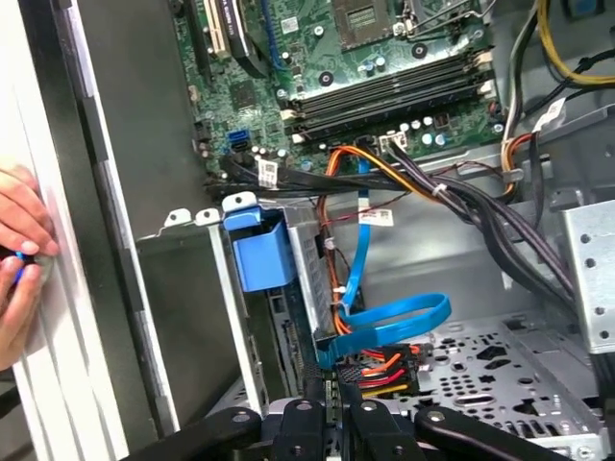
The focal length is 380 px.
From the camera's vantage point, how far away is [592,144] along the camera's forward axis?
18.2cm

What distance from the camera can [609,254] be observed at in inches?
5.95

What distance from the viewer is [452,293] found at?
0.321 metres

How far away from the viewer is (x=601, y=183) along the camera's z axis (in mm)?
183

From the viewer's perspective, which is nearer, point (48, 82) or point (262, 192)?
point (48, 82)

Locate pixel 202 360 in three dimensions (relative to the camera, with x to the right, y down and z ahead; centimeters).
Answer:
(-7.1, 8.6, 26.1)

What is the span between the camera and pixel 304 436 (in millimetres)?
95

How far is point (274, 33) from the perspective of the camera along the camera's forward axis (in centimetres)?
31.8

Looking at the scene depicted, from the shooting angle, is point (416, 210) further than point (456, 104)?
Yes

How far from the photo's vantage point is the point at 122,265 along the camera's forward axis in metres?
0.188

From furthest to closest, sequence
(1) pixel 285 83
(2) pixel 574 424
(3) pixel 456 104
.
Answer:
1. (1) pixel 285 83
2. (3) pixel 456 104
3. (2) pixel 574 424

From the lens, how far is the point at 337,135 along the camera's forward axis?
1.012 feet

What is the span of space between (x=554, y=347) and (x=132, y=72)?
13.15 inches

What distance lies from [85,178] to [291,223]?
0.338ft

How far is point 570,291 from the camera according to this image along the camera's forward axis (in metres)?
0.187

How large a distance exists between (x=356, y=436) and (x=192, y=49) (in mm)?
335

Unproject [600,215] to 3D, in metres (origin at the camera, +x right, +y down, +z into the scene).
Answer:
(0.118, -0.008, 0.151)

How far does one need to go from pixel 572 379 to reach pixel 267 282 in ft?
0.570

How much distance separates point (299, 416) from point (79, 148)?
161 millimetres

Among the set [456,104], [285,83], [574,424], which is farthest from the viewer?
[285,83]

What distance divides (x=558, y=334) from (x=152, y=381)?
10.73 inches

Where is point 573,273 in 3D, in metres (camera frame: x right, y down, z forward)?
(0.111, 0.016, 0.156)

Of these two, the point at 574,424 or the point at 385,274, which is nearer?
the point at 574,424
